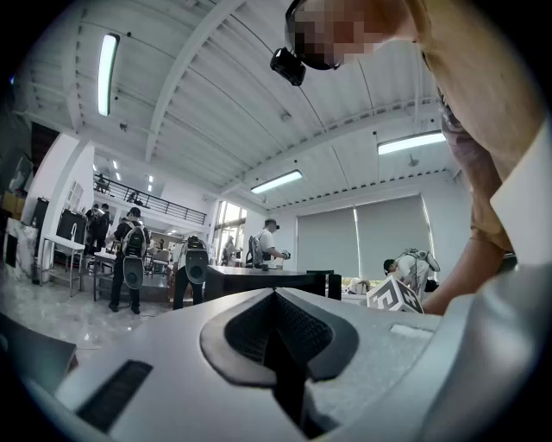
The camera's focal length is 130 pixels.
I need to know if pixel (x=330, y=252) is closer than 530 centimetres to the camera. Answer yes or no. Yes.
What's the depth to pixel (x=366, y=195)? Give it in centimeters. Approx. 294 centimetres.
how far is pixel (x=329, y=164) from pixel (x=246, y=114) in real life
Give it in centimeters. Approx. 171 centimetres.
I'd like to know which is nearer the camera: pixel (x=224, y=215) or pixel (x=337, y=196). Pixel (x=337, y=196).
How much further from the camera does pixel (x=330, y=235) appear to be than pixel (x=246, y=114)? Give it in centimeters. Approx. 202 centimetres.
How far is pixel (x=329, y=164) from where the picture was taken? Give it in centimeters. Approx. 231 centimetres.
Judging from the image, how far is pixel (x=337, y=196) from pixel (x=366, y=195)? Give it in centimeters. Approx. 78 centimetres.
